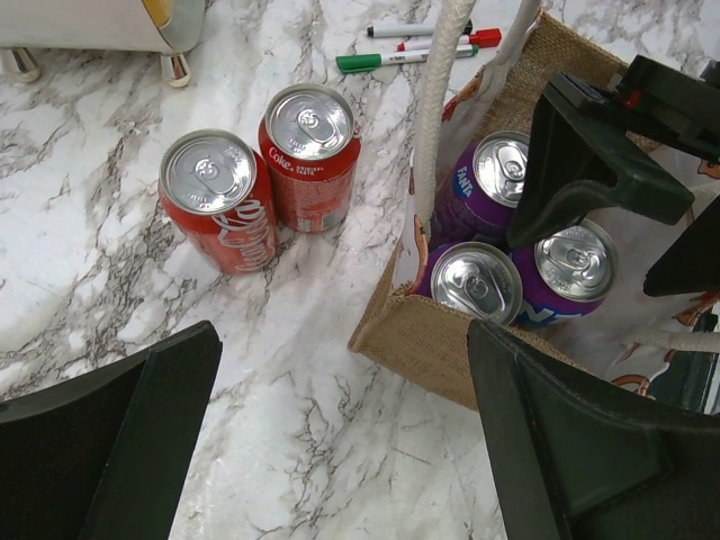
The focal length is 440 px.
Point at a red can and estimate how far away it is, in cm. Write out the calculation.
Location: (214, 186)
Edge pixels: (186, 232), (264, 165)
Span in pixels = sqrt((264 - 186)^2 + (232 - 165)^2) = 103 px
Physical span ≈ 6.0 cm
Distance from the camera = focal length * physical span / span in pixels = 440 * 6.0 / 103 = 25.6 cm
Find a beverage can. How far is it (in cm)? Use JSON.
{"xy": [470, 276], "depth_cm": 25.0}
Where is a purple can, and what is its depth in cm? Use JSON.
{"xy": [476, 203], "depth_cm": 27.0}
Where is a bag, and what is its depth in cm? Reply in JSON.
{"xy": [411, 334], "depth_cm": 25.7}
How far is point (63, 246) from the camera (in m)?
0.342
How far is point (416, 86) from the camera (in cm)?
41.8
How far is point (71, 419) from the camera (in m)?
0.074
